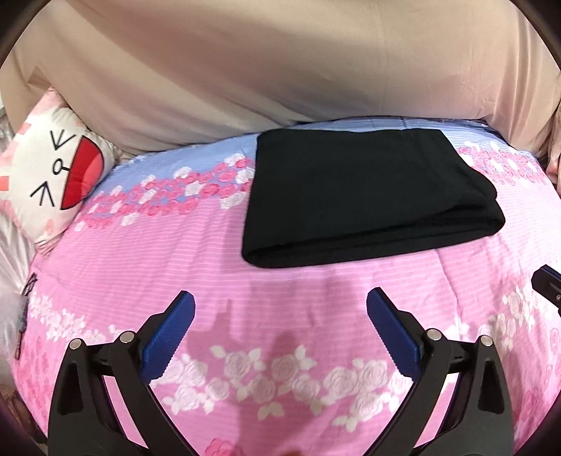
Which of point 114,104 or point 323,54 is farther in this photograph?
point 114,104

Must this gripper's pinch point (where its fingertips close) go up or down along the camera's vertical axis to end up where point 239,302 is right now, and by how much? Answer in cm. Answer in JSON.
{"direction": "down", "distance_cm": 2.5}

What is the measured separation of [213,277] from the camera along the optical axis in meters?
0.190

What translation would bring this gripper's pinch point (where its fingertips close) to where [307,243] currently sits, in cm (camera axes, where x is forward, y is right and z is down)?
(4.4, 2.3, -2.3)

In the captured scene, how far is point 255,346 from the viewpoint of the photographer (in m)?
0.140

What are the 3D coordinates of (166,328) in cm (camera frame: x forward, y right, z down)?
(7.6, -4.8, 4.2)

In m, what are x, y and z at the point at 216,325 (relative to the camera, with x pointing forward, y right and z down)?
(0.156, -0.051, 0.077)

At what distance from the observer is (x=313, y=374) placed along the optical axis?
119 mm

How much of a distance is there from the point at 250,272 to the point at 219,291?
0.033 meters

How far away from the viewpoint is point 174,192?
1.039ft

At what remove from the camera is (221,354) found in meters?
0.138

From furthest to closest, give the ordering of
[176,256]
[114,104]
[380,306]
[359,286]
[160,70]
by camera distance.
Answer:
1. [114,104]
2. [160,70]
3. [176,256]
4. [359,286]
5. [380,306]

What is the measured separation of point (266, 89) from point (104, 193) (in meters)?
0.439

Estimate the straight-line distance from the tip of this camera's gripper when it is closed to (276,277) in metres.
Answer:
0.049

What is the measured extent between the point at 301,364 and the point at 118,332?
181 millimetres

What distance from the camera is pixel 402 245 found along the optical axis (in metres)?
0.166

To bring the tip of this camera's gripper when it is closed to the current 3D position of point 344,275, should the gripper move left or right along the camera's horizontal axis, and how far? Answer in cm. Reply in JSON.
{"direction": "right", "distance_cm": 5.3}

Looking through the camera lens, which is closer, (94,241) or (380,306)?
(380,306)

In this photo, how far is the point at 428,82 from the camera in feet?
0.769

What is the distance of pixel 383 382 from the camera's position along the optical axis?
0.103 m

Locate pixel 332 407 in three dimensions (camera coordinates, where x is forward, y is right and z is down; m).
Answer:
(0.100, 0.033, 0.113)

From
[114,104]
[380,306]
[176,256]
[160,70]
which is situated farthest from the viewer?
[114,104]

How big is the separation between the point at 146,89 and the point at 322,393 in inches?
19.40

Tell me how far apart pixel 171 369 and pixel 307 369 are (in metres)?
0.108

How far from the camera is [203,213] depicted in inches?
10.26

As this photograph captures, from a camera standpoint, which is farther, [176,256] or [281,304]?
[176,256]

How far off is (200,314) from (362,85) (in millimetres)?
373
